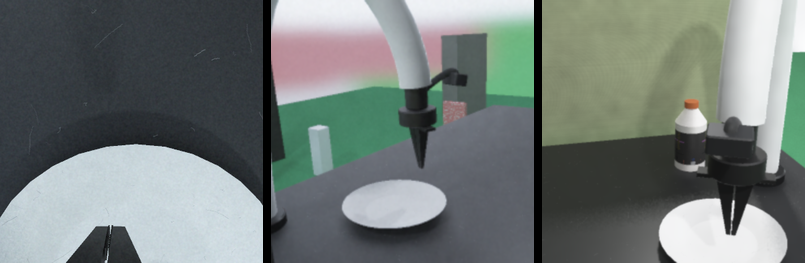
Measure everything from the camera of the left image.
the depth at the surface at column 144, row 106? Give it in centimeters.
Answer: 22.2 centimeters
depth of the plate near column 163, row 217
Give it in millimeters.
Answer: 230 millimeters
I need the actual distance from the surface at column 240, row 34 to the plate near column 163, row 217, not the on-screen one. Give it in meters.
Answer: 0.125 meters
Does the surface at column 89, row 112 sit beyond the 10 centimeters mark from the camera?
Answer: Yes
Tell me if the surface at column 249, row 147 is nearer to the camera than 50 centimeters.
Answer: Yes
